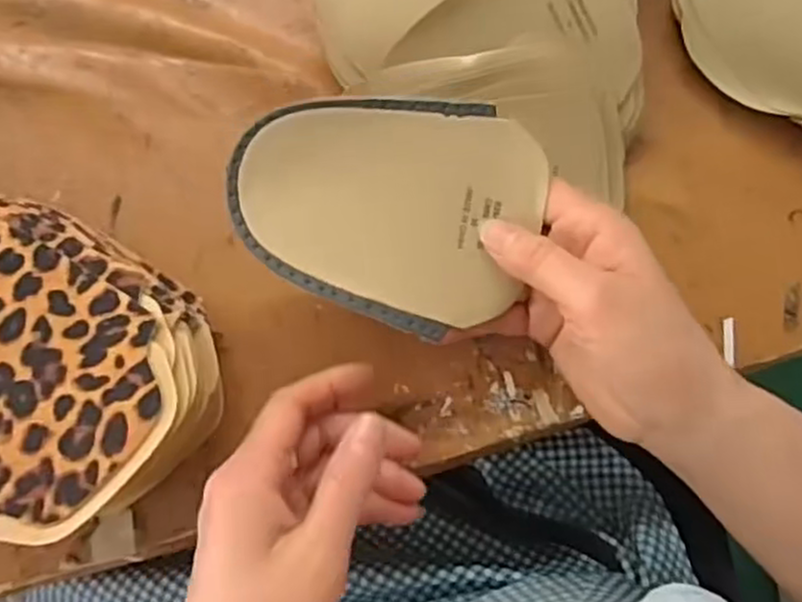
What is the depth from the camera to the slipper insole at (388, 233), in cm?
32.4
